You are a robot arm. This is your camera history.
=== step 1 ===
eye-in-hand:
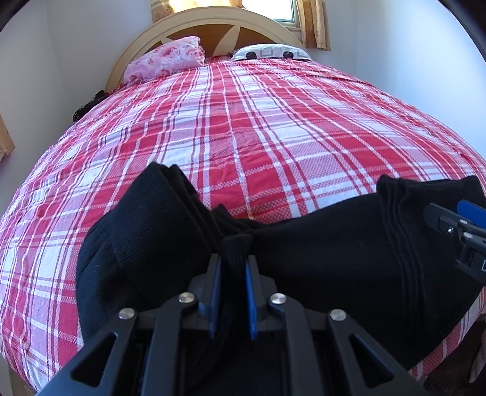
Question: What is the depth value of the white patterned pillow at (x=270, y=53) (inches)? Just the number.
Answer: 44.3

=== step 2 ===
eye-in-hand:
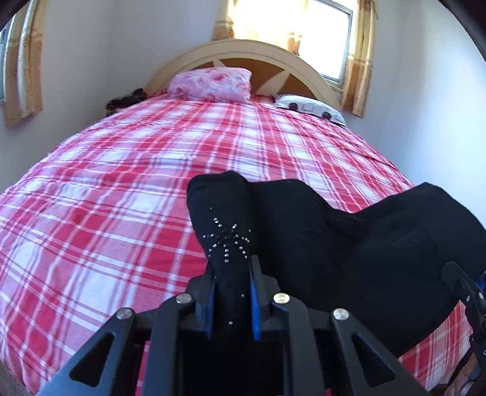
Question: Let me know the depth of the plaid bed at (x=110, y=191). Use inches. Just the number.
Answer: 11.6

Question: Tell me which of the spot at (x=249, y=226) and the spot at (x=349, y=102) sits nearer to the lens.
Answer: spot at (x=249, y=226)

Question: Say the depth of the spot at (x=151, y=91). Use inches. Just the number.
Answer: 58.8

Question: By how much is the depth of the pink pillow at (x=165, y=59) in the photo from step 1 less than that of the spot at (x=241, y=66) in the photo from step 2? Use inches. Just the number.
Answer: 19.5

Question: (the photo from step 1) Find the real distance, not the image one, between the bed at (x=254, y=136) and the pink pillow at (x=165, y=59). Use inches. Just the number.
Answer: 45.2

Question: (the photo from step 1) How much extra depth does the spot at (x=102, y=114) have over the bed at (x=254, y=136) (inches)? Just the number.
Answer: 12.0

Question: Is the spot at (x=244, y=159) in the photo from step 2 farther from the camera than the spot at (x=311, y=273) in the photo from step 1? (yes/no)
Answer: Yes

